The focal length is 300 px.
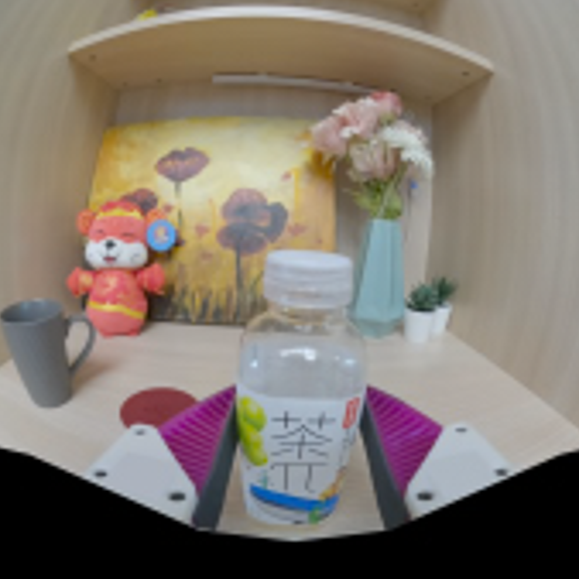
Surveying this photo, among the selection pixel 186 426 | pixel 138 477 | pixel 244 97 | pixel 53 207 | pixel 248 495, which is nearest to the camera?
pixel 138 477

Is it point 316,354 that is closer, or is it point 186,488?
point 186,488

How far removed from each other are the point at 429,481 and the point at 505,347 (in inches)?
16.52

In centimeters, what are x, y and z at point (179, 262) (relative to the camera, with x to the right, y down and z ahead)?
(-19.7, -4.7, 51.2)

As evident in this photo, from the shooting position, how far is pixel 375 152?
43.2cm

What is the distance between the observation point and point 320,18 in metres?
0.292

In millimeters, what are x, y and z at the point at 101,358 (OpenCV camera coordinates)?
(-270, 103, 360)

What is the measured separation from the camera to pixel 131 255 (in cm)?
42.1

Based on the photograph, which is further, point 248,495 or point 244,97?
point 244,97

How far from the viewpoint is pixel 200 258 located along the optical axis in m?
0.515

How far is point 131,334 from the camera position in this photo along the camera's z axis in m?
0.450

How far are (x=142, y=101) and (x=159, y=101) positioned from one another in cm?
4.6

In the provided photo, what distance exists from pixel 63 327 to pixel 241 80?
21.59 inches

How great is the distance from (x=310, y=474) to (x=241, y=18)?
516 mm

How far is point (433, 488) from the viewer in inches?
2.58

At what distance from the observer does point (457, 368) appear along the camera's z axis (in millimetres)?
389

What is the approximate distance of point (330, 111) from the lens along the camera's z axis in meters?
0.552

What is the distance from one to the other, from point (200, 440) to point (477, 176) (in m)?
0.558

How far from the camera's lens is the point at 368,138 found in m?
0.422

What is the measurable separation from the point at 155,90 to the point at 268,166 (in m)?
0.345

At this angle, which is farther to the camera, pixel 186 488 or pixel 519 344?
pixel 519 344

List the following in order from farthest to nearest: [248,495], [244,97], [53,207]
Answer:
[244,97] → [53,207] → [248,495]

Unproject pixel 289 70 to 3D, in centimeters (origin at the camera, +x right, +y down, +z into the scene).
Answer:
(-0.2, -43.3, 47.8)
